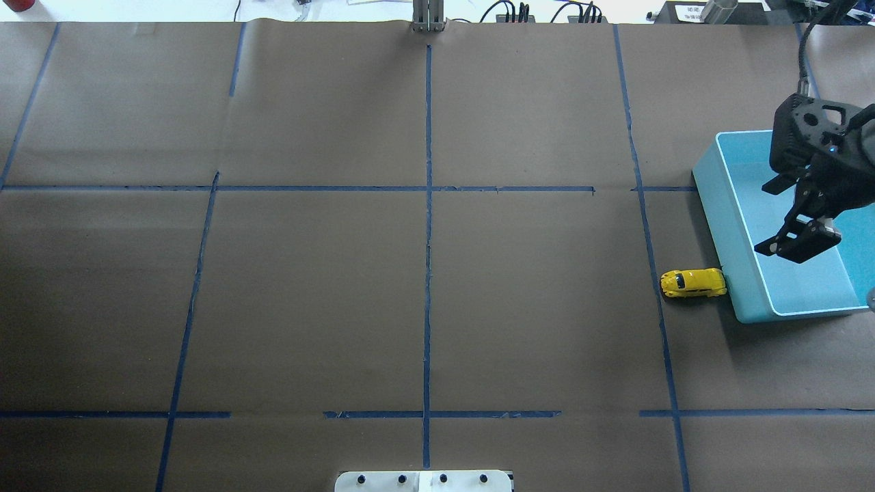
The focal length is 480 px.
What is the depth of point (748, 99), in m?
0.977
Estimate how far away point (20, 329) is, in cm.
79.2
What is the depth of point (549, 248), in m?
0.858
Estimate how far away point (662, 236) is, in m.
0.863
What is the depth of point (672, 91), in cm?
98.2
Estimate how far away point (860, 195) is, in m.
0.477
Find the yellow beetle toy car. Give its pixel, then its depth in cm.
(705, 281), 79.8 cm
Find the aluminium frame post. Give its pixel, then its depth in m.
(428, 15), 0.993 m
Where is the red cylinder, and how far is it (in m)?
(19, 5), 1.157 m
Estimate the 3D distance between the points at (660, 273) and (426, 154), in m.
0.479
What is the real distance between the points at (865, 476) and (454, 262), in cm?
71.5
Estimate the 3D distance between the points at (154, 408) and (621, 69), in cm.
107.0
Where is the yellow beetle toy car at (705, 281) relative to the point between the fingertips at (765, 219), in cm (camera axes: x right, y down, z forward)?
2.3, 9.5, 18.1
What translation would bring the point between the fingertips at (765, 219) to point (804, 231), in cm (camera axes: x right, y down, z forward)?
-2.6, 2.0, -9.9
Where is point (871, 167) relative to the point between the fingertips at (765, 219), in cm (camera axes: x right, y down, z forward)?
-1.8, -3.9, -17.1
